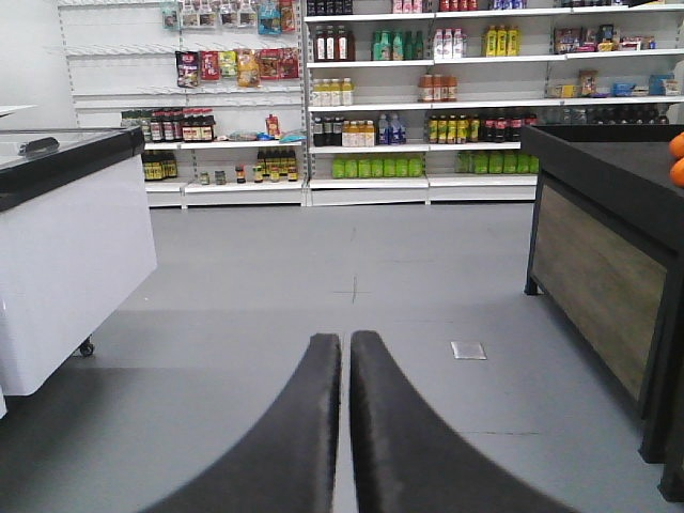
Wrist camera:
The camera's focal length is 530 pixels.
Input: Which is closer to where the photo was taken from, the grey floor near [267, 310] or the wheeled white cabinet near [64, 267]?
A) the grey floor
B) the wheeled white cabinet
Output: B) the wheeled white cabinet
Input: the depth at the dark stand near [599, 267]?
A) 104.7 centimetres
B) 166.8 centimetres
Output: B) 166.8 centimetres
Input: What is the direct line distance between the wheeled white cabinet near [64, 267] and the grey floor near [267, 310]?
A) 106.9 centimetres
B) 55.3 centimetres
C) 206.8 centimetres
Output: A) 106.9 centimetres
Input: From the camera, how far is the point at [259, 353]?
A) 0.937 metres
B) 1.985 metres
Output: B) 1.985 metres
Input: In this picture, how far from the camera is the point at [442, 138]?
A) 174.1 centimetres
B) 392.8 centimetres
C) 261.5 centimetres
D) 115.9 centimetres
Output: B) 392.8 centimetres
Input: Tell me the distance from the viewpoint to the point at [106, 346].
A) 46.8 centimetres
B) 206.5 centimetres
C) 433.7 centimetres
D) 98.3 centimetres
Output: B) 206.5 centimetres
